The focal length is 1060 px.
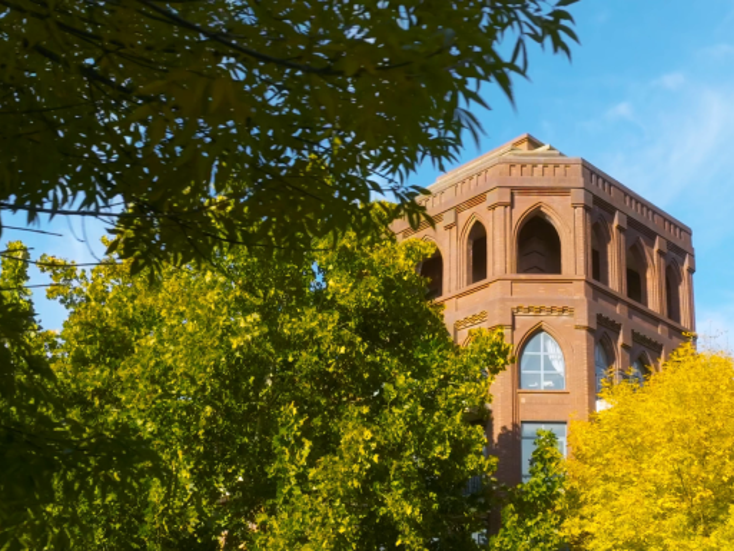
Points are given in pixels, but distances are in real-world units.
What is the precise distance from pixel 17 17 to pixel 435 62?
5.89 feet

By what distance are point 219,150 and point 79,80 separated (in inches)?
57.0

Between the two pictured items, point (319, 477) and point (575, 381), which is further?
point (575, 381)

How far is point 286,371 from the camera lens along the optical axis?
19.5 m

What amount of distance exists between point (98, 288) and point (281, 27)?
1957 cm

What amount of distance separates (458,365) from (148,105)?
1682 cm

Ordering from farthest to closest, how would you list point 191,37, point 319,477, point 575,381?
point 575,381 > point 319,477 > point 191,37

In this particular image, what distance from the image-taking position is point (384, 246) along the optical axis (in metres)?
22.1

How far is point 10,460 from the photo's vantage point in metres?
4.88

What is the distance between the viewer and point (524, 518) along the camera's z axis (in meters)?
20.4

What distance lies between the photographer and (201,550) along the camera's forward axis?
60.7 feet

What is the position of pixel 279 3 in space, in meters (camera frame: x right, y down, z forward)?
(-0.33, -1.04, 4.06)

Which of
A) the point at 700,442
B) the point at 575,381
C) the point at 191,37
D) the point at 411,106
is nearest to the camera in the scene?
the point at 411,106

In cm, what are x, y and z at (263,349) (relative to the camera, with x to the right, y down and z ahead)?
(-187, 135, 1918)

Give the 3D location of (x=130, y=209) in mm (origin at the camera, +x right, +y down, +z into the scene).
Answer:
(-1187, -331, 5324)

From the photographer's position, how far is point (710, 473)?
2049cm

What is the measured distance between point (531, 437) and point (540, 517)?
1317 cm

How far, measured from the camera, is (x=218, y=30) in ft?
14.1

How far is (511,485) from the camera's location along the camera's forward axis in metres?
31.7

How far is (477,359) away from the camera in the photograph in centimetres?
2059

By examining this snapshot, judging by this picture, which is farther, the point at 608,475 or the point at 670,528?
the point at 608,475

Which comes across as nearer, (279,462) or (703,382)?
(279,462)

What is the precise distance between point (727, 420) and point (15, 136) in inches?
748
